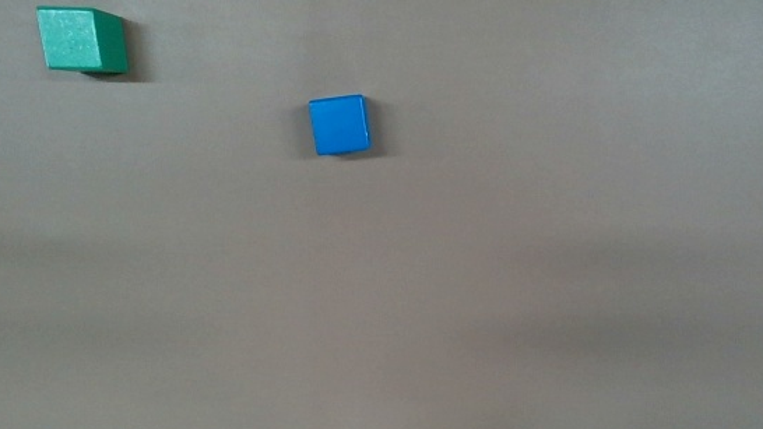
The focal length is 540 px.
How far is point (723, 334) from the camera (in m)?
0.63
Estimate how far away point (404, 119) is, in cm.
54.2
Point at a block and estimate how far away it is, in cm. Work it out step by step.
Position in the image: (81, 38)
Endpoints: (81, 71), (83, 8)
Span in the image = √((83 − 81)² + (71 − 8)²) = 63 px
Actual span ≈ 5.1 cm
Distance = focal length × actual span / span in the image = 540 × 5.1 / 63 = 43.7 cm
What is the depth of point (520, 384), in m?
0.64
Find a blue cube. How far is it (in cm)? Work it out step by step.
Position in the image: (340, 122)
Endpoints: (335, 96), (344, 153)
Span in the image = √((344 − 335)² + (153 − 96)²) = 58 px
Actual span ≈ 5.1 cm
Distance = focal length × actual span / span in the image = 540 × 5.1 / 58 = 47.5 cm
